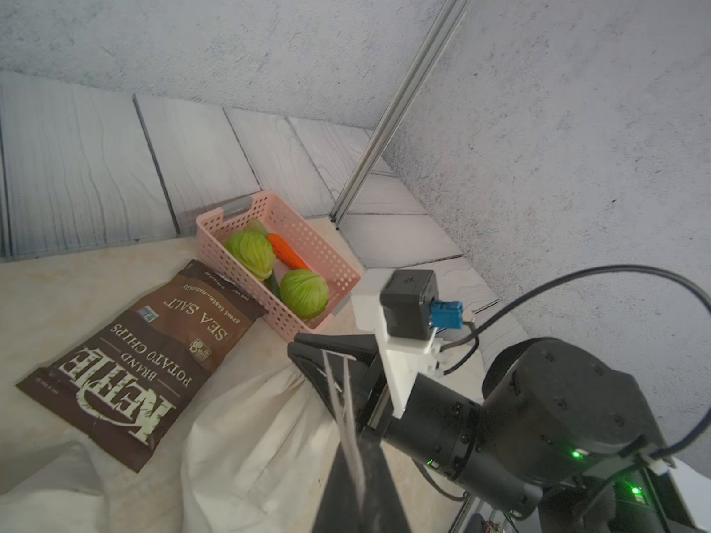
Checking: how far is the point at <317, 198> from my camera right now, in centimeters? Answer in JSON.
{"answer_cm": 78.5}
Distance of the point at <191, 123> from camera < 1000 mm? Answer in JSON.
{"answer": true}
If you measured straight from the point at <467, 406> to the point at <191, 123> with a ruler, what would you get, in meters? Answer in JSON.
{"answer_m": 0.676}
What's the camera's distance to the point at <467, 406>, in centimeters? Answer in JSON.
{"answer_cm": 20.2}
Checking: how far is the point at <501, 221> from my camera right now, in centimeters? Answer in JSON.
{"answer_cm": 71.4}
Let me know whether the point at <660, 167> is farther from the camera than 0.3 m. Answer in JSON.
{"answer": true}
